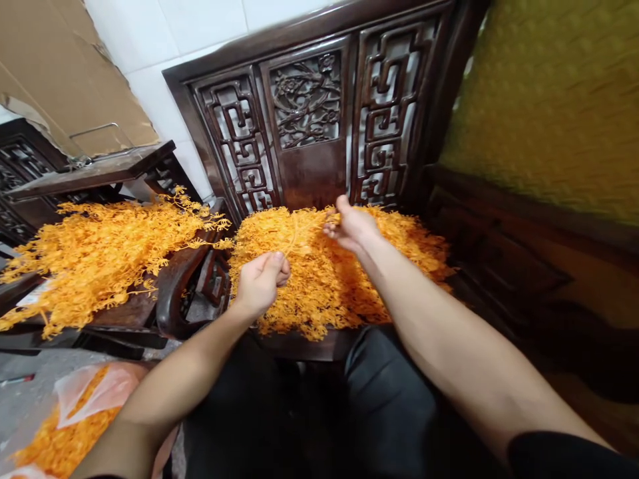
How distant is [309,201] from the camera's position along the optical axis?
0.67m

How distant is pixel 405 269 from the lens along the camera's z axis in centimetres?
34.7

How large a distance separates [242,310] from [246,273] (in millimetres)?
63

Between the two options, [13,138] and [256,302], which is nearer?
[256,302]

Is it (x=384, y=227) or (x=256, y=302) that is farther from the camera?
(x=384, y=227)

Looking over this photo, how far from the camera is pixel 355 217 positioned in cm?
38.7

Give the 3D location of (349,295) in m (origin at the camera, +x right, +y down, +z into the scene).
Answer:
(0.063, 0.169, 0.538)

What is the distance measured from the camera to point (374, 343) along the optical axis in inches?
13.76

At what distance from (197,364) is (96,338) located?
59.0 cm

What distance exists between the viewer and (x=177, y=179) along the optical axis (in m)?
0.49

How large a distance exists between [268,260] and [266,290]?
5.1 cm

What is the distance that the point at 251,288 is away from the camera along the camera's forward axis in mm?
253

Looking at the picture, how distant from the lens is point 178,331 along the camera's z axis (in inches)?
11.25

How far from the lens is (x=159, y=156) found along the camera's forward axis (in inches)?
14.86

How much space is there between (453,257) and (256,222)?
1.596ft

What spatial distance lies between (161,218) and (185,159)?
29.7 cm

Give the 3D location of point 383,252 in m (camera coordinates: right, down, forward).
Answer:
(0.087, 0.024, 0.362)

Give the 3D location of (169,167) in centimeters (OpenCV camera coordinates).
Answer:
(-37.1, -25.0, 44.4)

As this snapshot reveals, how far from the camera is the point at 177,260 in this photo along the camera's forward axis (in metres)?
0.35

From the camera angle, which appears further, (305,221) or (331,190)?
(331,190)

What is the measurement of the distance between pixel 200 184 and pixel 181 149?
0.15 m
